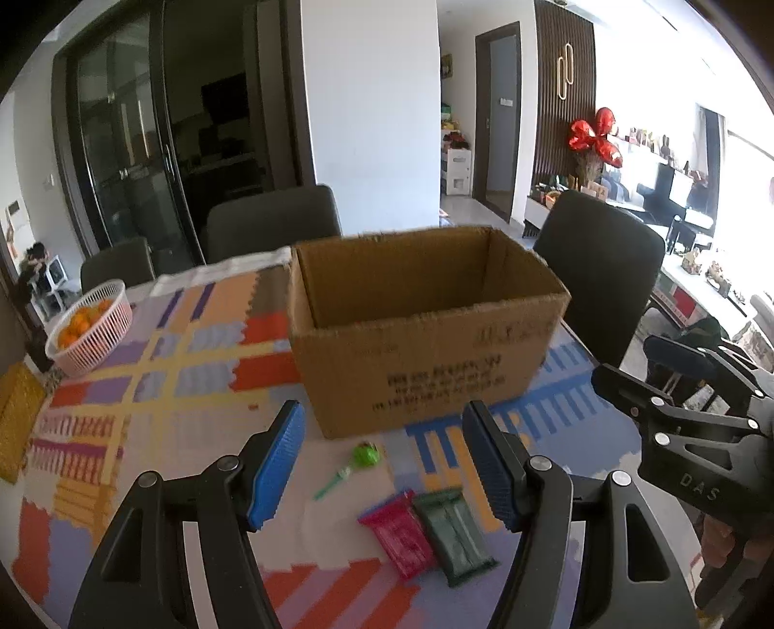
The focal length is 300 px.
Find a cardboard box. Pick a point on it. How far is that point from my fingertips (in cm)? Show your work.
Where the fingertips would meet: pixel (383, 406), depth ≈ 13.1 cm
Cardboard box: pixel (407, 326), depth ≈ 20.1 cm
Forward = object depth - fingertip depth = 20.1 - 13.1 = 7.0 cm
Right of the fingertips ≈ 1.6 cm
Down from the fingertips ≈ -3.6 cm
Total distance = √(forward² + right² + down²) = √(7.0² + 1.6² + (-3.6)²) = 8.0 cm
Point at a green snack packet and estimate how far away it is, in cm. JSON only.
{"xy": [455, 536], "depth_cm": 19.6}
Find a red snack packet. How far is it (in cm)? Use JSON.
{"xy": [393, 523], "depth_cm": 21.1}
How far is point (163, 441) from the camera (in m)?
0.28
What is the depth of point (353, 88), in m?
0.97
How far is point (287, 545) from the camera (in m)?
0.21
